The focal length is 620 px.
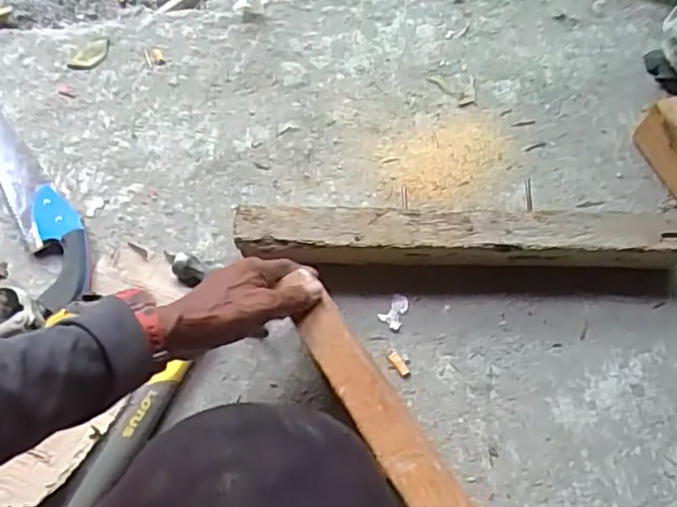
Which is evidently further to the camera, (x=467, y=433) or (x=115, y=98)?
(x=115, y=98)

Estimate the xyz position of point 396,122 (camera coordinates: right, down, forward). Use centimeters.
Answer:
(7.4, -16.6, 79.2)

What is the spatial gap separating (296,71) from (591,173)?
0.396 m

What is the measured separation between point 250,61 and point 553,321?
507 mm

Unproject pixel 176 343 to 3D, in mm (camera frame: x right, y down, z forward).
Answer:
(-125, 70, 482)

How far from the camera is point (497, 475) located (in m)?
0.610

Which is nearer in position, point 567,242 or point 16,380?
point 16,380

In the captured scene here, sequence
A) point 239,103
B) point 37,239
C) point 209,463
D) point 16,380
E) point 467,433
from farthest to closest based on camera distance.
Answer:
point 239,103
point 37,239
point 467,433
point 16,380
point 209,463

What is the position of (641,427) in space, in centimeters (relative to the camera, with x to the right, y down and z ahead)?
(30.7, 17.6, 62.5)

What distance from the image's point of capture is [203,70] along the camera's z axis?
0.839m

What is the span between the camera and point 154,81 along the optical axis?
83.7 cm

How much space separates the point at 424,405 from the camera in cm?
64.4

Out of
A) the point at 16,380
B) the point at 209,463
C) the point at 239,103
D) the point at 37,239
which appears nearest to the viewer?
the point at 209,463

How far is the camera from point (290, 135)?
2.577 ft

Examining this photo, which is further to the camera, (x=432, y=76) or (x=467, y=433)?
(x=432, y=76)

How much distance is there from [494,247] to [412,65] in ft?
0.996

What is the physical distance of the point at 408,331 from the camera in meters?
0.677

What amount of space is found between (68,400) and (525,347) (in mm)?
451

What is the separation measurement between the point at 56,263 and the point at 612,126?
2.295 ft

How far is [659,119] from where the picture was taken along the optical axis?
0.730 m

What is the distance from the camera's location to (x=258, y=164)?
0.770m

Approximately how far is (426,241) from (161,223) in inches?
12.36

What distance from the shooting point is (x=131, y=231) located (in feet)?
2.419
